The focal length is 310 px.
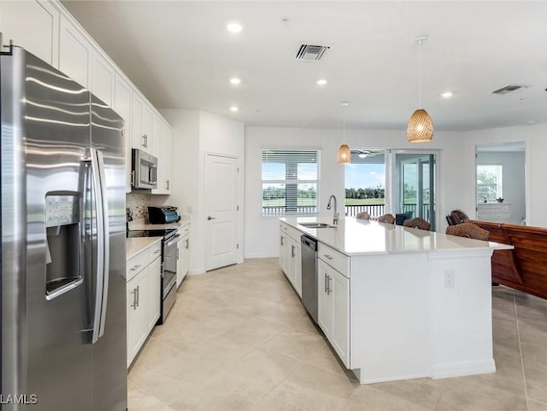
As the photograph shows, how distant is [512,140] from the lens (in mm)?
6547

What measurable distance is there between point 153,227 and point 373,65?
10.8ft

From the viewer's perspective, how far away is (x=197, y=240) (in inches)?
206

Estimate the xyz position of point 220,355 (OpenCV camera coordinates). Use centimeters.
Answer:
(-42, 121, 248)

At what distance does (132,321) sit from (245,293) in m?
2.03

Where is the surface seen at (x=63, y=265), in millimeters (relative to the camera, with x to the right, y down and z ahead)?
(-791, 225, 1176)

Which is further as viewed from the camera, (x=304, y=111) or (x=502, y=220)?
(x=502, y=220)

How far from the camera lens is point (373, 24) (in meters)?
2.58

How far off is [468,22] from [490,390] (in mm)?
2784

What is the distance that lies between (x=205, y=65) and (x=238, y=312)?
9.11 ft

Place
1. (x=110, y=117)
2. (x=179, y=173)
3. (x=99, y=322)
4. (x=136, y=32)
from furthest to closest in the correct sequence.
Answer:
(x=179, y=173) > (x=136, y=32) > (x=110, y=117) > (x=99, y=322)

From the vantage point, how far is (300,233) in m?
3.62

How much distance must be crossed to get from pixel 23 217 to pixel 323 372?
2.07 meters

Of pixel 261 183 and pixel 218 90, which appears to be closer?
pixel 218 90

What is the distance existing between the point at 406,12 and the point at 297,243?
8.27 feet

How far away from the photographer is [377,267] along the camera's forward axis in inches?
82.7

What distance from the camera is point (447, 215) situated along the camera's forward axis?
712 centimetres

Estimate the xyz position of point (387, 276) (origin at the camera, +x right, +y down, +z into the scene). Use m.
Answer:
(0.79, 0.49, 2.11)

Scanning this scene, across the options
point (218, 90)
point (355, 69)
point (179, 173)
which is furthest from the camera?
point (179, 173)

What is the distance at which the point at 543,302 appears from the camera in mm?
3643

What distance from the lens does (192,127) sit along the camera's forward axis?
5267 mm

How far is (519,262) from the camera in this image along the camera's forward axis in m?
3.28

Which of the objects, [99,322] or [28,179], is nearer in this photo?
[28,179]
